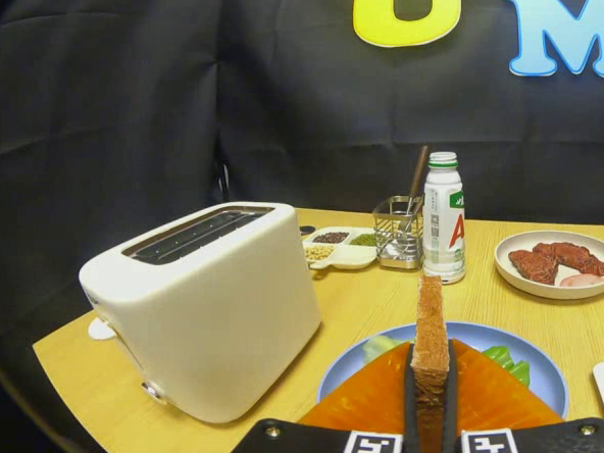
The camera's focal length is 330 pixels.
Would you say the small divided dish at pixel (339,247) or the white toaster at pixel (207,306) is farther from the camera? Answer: The small divided dish is further.
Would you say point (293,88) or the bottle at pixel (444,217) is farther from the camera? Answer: Point (293,88) is further.
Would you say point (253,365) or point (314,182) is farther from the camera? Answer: Point (314,182) is further.
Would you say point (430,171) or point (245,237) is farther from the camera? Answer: Point (430,171) is further.
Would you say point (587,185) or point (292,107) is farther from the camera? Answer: Point (292,107) is further.
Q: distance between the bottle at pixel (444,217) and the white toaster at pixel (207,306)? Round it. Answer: Roughly 32 cm in a straight line.
